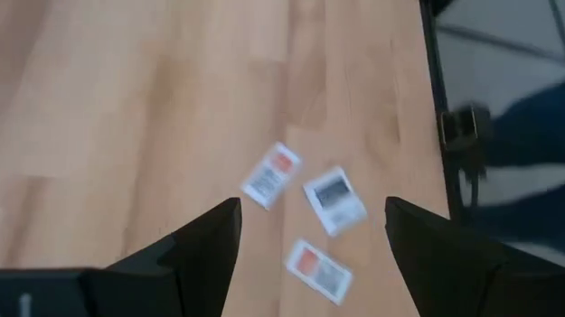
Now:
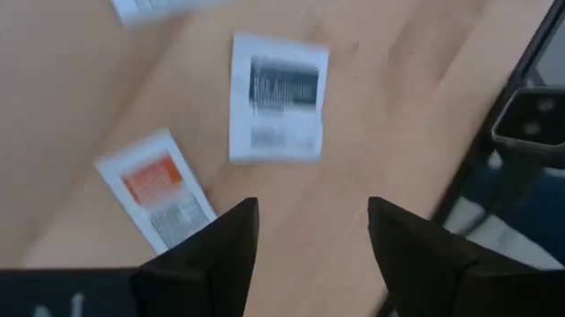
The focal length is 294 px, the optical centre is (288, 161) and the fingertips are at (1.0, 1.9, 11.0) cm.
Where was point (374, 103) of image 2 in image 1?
[374, 173]
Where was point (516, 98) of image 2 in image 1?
[443, 120]
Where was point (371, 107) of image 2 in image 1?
[374, 175]
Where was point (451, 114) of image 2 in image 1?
[417, 150]
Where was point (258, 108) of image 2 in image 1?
[328, 207]
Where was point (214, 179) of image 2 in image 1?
[328, 248]
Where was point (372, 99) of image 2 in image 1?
[372, 172]
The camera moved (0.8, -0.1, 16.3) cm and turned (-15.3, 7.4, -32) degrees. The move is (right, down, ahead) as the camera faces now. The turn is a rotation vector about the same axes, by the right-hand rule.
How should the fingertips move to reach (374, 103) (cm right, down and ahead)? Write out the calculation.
Match in image 1: (374, 173)
Lens distortion: small
Without the rotation = (374, 173) rotated by (15.3, -7.4, 32) degrees = (338, 131)
Shift in x = 338 − 374 = -36 px
Pixels from centre = 338 − 288 = 50 px
Depth = (focal length × move right − pixels from centre × move ahead) ÷ shift = (294 × 0.8 − 50 × 16.3) ÷ (-36) = (235.2 − 815) ÷ (-36) = -579.8 ÷ (-36) = 16.1 cm
Right of the camera = (x − centre x) × depth ÷ focal length = (374 − 288) × 16.1 ÷ 294 = 4.7 cm
Down from the camera = (y − centre y) × depth ÷ focal length = (103 − 161) × 16.1 ÷ 294 = -3.2 cm
Offset = (right, down, depth) − fingertips = (4.7, -3.2, 16.1) − (1.0, 1.9, 11.0) = (3.7, -5.1, 5.1) cm
Is that point where the fingertips would close? no
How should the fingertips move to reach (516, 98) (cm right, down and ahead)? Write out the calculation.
Match in image 1: (443, 120)
Lens distortion: small
Without the rotation = (443, 120) rotated by (15.3, -7.4, 32) degrees = (422, 123)
Shift in x = 422 − 516 = -94 px
Pixels from centre = 422 − 288 = 134 px
Depth = (focal length × move right − pixels from centre × move ahead) ÷ shift = (294 × 0.8 − 134 × 16.3) ÷ (-94) = (235.2 − 2184.2) ÷ (-94) = -1949 ÷ (-94) = 20.7 cm
Right of the camera ≈ 16.3 cm
Down from the camera ≈ -4.5 cm
Offset = (right, down, depth) − fingertips = (16.3, -4.5, 20.7) − (1.0, 1.9, 11.0) = (15.3, -6.4, 9.7) cm
Is that point where the fingertips would close? no
